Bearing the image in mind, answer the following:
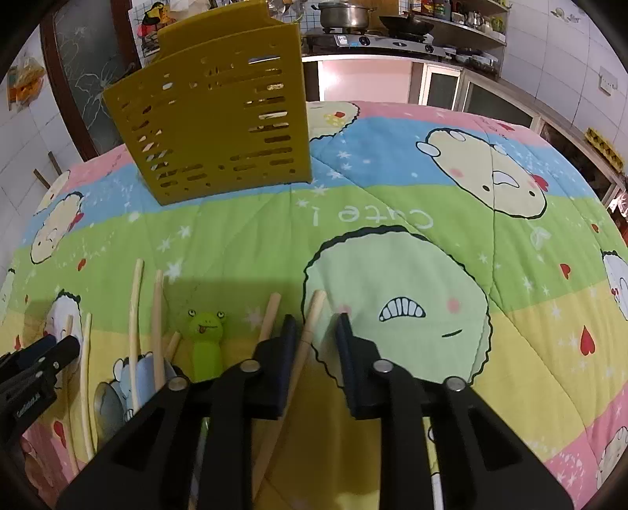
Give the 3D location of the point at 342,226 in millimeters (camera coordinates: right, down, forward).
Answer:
(19, -21, 160)

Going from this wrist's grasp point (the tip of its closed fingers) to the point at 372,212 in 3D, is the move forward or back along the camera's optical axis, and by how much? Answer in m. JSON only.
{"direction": "forward", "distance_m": 0.038}

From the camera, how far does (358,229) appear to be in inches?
6.21

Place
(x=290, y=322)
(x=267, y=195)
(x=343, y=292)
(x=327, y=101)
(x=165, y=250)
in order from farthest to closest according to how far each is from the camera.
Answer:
(x=327, y=101) → (x=267, y=195) → (x=165, y=250) → (x=343, y=292) → (x=290, y=322)

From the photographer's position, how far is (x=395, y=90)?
99.7 centimetres

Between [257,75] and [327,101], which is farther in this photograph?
[327,101]

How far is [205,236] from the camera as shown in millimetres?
165

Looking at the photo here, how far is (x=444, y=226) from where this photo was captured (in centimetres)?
15.5

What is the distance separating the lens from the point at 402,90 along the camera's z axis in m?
1.005

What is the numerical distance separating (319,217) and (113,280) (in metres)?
0.175

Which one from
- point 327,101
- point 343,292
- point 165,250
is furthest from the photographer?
point 327,101

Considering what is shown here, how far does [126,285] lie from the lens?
0.143 m

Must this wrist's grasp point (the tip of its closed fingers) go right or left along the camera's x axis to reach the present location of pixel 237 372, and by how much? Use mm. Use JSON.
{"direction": "left", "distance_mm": 28}

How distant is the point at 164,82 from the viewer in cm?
10.8

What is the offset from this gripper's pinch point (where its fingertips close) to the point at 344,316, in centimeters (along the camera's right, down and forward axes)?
(1.4, -0.7, -1.0)

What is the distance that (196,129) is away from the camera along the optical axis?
0.145m

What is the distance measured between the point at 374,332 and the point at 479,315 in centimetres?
6.7

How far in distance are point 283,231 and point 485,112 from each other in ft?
4.909

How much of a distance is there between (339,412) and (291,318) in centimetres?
5.3

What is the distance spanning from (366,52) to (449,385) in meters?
1.177

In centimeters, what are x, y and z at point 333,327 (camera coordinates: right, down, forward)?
(1.0, 3.6, 12.1)

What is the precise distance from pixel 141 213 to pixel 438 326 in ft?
0.849

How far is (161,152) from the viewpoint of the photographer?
0.506 feet

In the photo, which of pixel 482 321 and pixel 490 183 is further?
pixel 490 183

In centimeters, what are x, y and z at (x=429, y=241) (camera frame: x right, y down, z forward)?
(7.6, -1.1, 14.9)

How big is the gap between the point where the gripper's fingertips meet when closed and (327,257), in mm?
41
